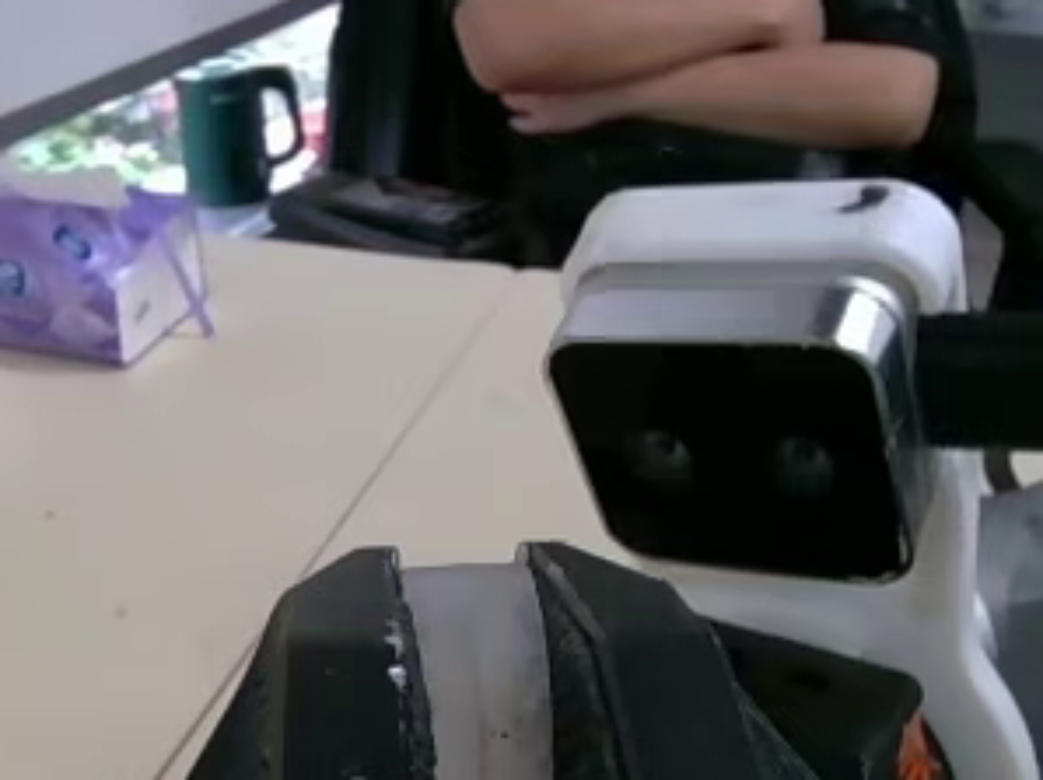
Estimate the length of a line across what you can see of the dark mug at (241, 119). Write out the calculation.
True size ≈ 14.7 cm
Edges: (241, 68), (241, 208)
Size in the image = 208 − 68 = 140 px
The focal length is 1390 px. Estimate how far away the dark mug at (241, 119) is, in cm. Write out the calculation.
Depth = focal length × true size / size in the image = 1390 × 14.7 / 140 = 145.9 cm
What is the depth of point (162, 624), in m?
0.473
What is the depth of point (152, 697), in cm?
44.2
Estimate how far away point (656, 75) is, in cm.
107.2
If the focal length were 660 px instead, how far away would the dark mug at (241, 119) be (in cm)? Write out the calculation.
Depth = focal length × true size / size in the image = 660 × 14.7 / 140 = 69.3 cm
